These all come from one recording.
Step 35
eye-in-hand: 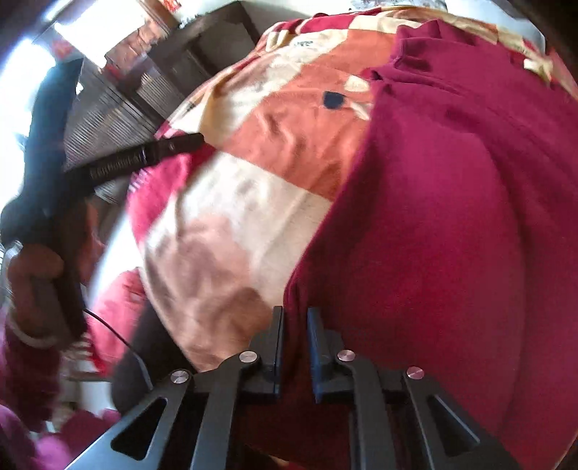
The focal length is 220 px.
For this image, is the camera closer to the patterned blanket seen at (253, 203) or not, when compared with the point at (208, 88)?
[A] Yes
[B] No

A

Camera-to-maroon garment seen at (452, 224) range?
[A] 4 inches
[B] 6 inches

A

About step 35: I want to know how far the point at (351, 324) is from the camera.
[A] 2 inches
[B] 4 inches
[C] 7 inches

B

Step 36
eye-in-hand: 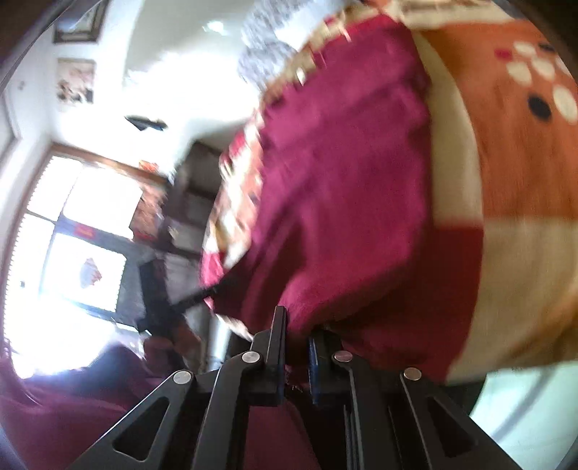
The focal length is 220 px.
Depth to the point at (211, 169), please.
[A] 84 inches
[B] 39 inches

A

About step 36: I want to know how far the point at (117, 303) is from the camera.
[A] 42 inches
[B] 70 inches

B

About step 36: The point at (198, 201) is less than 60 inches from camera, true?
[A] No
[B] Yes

A

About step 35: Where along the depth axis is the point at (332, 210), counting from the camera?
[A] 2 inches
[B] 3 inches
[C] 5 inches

C

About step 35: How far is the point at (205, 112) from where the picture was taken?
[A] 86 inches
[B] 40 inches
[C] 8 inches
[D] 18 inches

C

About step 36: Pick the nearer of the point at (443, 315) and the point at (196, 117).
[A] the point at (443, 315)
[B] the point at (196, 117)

A

